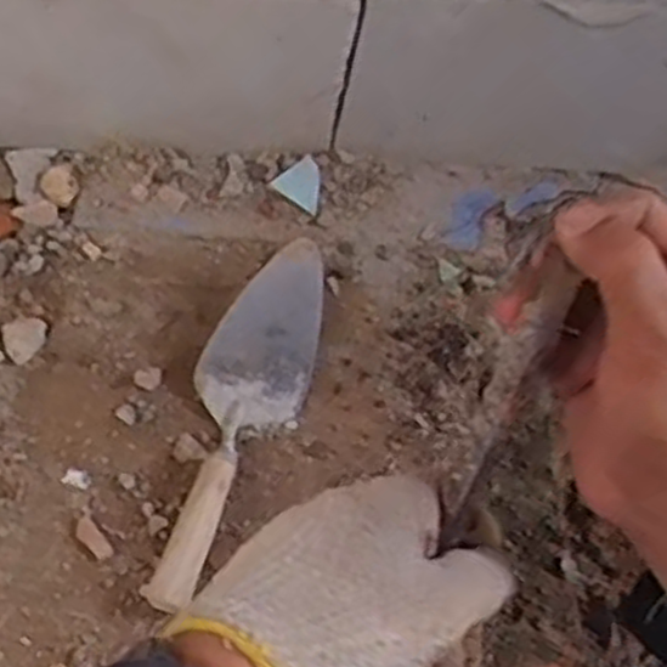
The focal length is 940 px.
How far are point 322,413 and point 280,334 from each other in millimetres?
75

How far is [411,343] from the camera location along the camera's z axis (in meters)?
0.82

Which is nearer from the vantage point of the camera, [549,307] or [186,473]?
[549,307]

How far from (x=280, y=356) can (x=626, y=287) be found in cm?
43.9

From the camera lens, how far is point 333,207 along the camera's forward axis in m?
0.87

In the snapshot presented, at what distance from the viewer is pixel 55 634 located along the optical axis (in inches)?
26.24

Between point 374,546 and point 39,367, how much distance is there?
49.6 centimetres

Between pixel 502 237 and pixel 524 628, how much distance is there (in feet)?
1.18

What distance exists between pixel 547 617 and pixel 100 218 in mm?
540

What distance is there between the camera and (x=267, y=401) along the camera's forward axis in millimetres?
773

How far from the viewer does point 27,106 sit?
83.1cm

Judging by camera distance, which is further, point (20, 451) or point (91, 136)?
point (91, 136)

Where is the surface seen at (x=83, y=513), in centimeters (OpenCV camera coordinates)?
(-19.6, 14.0, 71.1)

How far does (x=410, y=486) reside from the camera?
387 millimetres

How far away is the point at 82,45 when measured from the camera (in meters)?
0.77

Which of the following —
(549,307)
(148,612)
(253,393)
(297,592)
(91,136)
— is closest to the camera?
(297,592)

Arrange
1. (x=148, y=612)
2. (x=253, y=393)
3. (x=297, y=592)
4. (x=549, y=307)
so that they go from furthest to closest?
(x=253, y=393)
(x=148, y=612)
(x=549, y=307)
(x=297, y=592)

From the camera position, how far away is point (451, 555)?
0.38 m

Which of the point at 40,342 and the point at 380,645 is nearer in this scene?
the point at 380,645

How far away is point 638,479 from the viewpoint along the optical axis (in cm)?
38.0

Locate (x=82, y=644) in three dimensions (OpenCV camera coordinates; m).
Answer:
(-0.186, 0.230, 0.664)

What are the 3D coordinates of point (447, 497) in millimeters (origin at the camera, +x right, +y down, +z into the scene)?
(48, 69, 395)

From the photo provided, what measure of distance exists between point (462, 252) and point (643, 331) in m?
0.53
